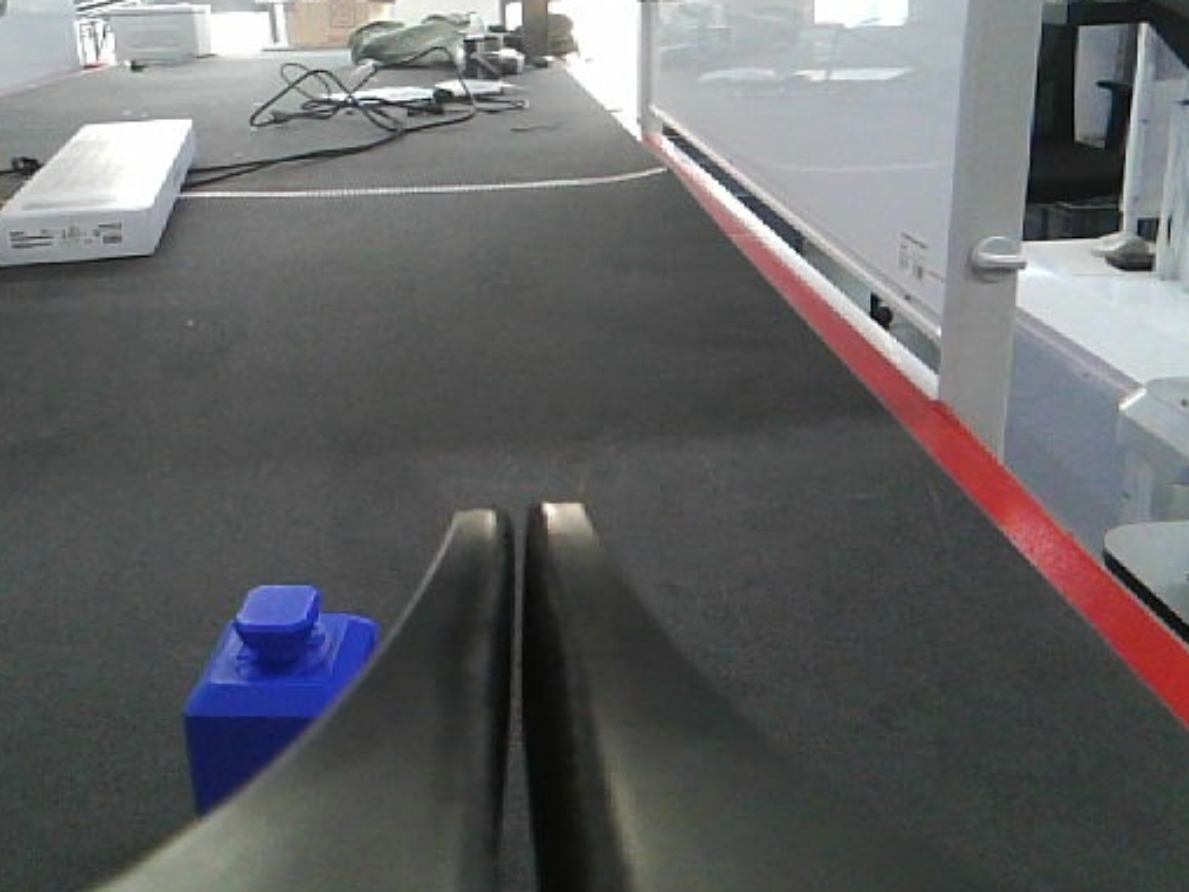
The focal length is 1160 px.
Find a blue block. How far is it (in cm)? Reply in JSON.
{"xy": [289, 656], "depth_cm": 32.0}
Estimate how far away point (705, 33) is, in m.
1.389
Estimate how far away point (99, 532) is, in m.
0.555
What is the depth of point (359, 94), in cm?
217.5
